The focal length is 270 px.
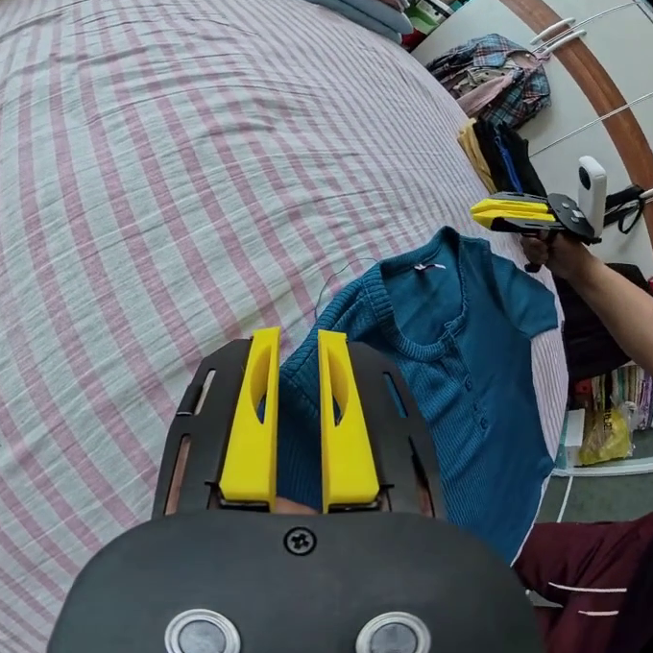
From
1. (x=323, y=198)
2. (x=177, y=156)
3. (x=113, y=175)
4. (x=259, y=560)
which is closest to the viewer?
(x=259, y=560)

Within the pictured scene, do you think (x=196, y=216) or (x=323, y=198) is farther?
(x=323, y=198)

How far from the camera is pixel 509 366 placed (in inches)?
19.89

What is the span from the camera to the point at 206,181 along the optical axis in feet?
0.738

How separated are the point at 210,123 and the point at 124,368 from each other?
271 mm

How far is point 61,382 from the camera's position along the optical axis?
13.0 cm

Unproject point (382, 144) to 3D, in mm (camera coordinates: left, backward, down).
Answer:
(-107, -412, -317)

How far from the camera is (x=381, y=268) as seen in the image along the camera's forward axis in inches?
12.58

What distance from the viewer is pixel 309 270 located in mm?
274

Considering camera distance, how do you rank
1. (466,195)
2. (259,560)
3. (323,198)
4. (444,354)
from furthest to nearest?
(466,195) → (444,354) → (323,198) → (259,560)

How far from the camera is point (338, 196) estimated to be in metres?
0.318

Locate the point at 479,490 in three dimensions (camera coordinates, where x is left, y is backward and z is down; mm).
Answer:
(-273, -379, 276)

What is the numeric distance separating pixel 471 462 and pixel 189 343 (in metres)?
0.430

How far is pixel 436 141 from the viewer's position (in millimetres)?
577

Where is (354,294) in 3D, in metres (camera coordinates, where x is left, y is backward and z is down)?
(-0.030, -0.279, -0.033)

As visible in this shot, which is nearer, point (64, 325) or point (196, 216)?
point (64, 325)

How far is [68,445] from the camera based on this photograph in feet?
0.405

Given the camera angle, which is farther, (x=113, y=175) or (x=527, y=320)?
(x=527, y=320)

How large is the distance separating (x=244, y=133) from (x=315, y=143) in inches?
4.09

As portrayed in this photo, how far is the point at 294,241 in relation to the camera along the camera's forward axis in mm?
271

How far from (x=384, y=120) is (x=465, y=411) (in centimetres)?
54.4

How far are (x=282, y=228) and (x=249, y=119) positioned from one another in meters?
0.157

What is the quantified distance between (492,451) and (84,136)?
2.379 feet
